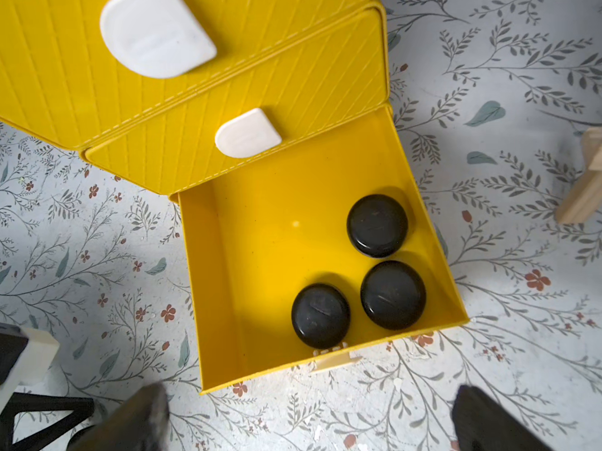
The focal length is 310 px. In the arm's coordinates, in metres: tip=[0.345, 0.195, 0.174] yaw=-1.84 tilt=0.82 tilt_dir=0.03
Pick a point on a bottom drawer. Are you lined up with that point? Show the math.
Bottom drawer: at (267, 242)
Where the gripper would land if lowered vertically: (376, 360)
Gap right in the picture ≈ -0.097 m
Gap up in the picture ≈ 0.097 m
Picture right, in the arm's axes = (cos(yaw), sin(yaw)) = (cos(-1.84), sin(-1.84)) = (-0.266, -0.964)
Picture up, in the arm's axes = (-sin(yaw), cos(yaw)) = (0.964, -0.266)
Move = gap right * picture right + gap up * picture up = -0.097 * (-0.266, -0.964) + 0.097 * (0.964, -0.266) = (0.119, 0.068) m
Target = tip + move = (0.345, 0.195) + (0.119, 0.068) = (0.464, 0.263) m
Distance to move = sqrt(0.119^2 + 0.068^2) = 0.137 m
Lined up (within 0.02 m)? 0.137 >= 0.02, so no
